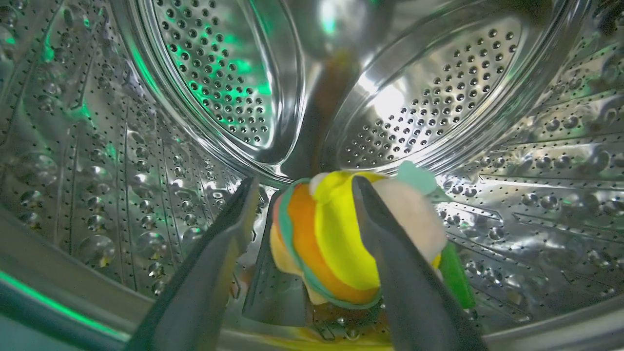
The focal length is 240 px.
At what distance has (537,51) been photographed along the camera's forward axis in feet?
0.92

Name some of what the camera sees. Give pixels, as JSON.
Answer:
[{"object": "plush toy", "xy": [336, 238]}]

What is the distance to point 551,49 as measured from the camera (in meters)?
0.27

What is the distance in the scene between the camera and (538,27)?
0.900ft

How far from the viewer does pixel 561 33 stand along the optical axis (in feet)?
0.86
